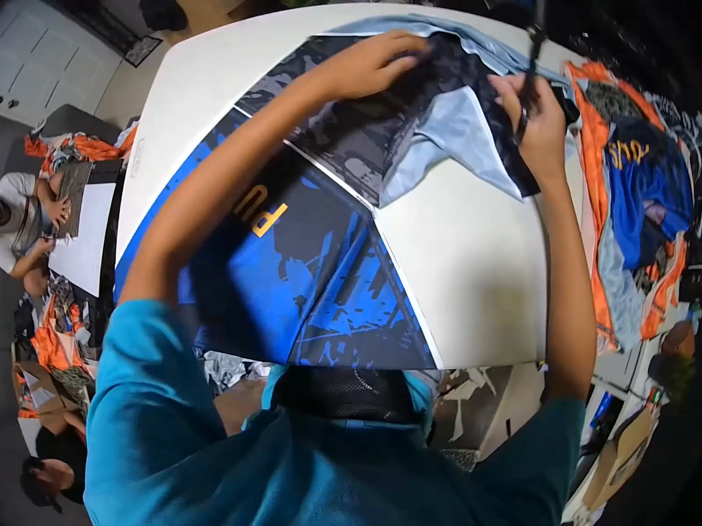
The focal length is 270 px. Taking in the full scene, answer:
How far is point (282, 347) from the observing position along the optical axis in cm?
29.4

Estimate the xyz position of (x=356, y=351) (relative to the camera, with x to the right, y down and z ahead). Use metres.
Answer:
(0.008, 0.100, 0.296)

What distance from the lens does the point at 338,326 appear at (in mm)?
297

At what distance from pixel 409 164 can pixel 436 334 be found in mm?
199

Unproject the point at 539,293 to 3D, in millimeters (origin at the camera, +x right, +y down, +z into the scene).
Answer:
(245, 38, 285)

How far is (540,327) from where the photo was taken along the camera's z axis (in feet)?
0.924

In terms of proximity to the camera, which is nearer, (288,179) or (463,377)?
(288,179)

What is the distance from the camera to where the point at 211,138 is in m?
0.318

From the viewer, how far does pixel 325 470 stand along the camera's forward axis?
18.7 cm

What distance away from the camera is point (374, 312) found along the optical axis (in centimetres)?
29.7

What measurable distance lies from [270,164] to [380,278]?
19.5cm

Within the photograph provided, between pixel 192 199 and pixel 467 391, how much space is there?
1195 millimetres

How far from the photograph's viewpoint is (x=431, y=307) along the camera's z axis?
0.293 metres

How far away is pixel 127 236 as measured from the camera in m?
0.316

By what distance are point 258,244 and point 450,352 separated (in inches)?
10.34

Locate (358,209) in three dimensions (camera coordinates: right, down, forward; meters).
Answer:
(0.009, -0.061, 0.306)

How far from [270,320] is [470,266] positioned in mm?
240

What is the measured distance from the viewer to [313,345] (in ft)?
0.978

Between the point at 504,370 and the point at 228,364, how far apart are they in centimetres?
117.8
